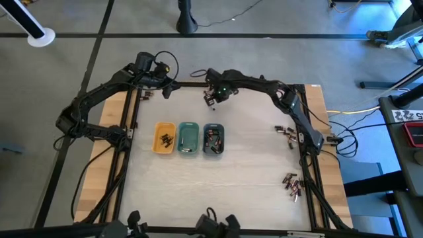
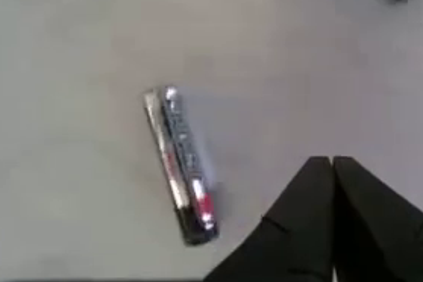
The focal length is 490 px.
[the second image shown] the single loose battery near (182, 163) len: 0.045 meters
